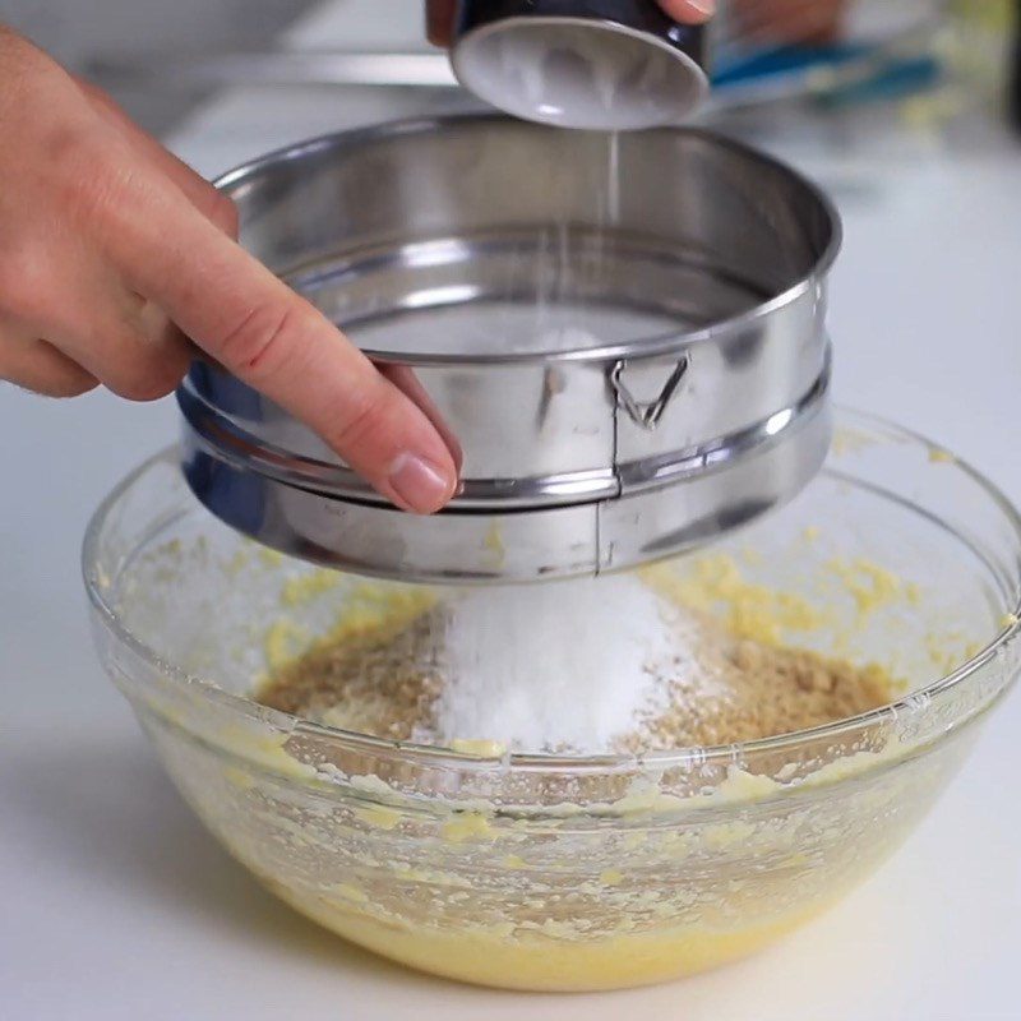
i need the depth for the spot at (442,403)
Answer in a sentence. I'd estimate 60 cm.
Which is farther away in this picture, the sieve clip or the metal sieve? Answer in a sentence. It's the metal sieve.
Depth reading at the spot at (551,167)? Answer in a sentence. It's roughly 73 cm from the lens.
Estimate the camera's range to the spot at (509,135). Tell me briefly. About 72 cm from the camera.
Depth estimate for the spot at (939,590), please. Tell me briefly. Around 76 cm.
Let me check the distance from the metal sieve at (536,341) to the sieve clip at (646,407). Tell me briefly. Just about 10 cm.
